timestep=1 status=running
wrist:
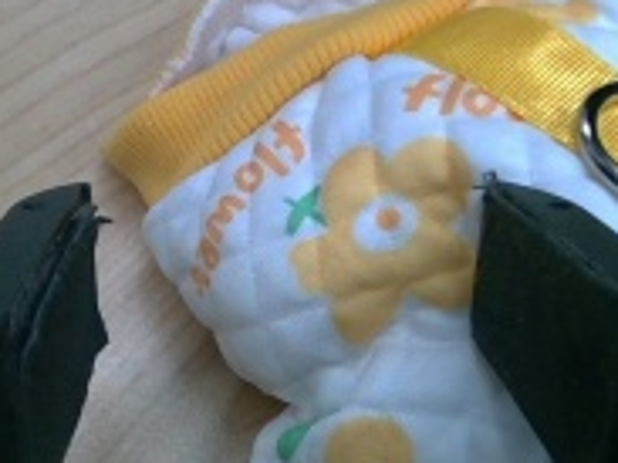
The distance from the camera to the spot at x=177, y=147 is 5.5 in.
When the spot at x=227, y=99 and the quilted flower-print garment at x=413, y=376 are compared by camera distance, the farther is the spot at x=227, y=99.
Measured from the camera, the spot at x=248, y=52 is 5.6 in away.
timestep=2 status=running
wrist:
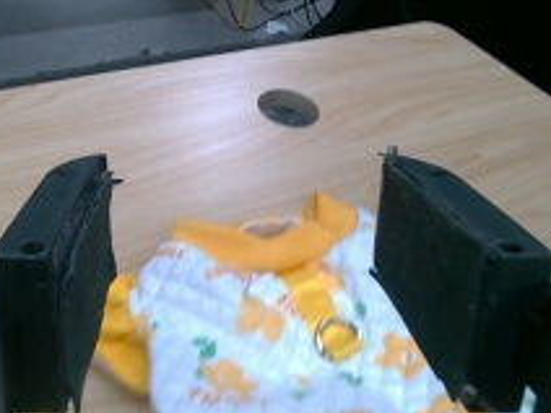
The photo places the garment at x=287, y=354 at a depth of 10.9 in.
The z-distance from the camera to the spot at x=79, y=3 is 60.3 in.
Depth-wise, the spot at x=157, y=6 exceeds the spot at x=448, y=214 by 60.2 in.
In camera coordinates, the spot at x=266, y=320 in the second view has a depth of 11.1 in.
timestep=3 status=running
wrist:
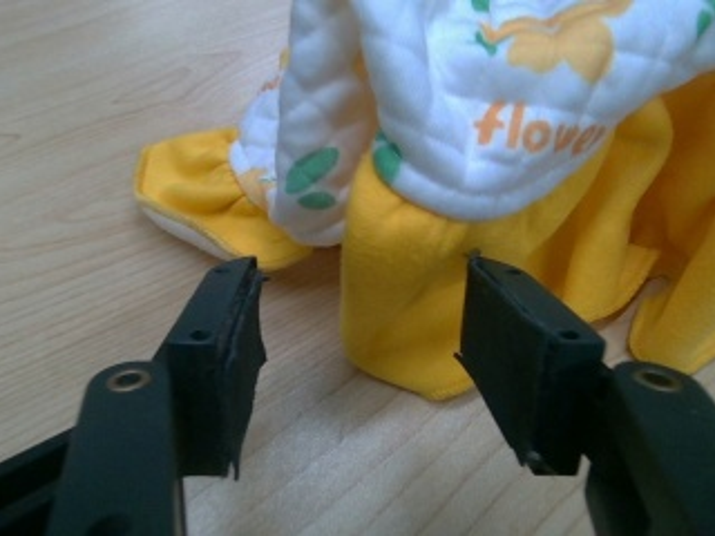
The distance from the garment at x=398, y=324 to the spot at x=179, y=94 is 5.9 in.
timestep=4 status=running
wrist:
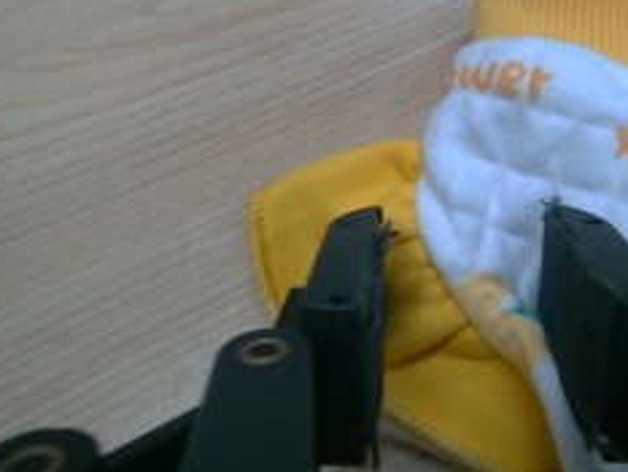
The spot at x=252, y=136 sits 5.3 in from the camera.
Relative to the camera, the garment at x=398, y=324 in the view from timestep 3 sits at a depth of 4.1 in.
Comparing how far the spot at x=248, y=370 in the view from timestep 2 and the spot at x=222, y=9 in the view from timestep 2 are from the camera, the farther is the spot at x=222, y=9 in the view from timestep 2.
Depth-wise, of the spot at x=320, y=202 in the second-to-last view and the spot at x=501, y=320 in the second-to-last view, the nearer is the spot at x=501, y=320 in the second-to-last view.
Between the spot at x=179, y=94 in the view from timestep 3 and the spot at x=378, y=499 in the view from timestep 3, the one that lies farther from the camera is the spot at x=179, y=94 in the view from timestep 3.
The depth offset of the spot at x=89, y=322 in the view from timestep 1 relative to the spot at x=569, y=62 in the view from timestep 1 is -0.9 in.
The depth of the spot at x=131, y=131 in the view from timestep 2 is 15.3 in.
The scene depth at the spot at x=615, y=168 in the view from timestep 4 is 3.4 in.
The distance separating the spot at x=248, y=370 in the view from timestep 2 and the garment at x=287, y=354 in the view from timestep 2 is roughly 0.9 in.
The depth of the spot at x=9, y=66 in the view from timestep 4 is 6.0 in.
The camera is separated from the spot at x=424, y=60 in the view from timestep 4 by 5.3 in.
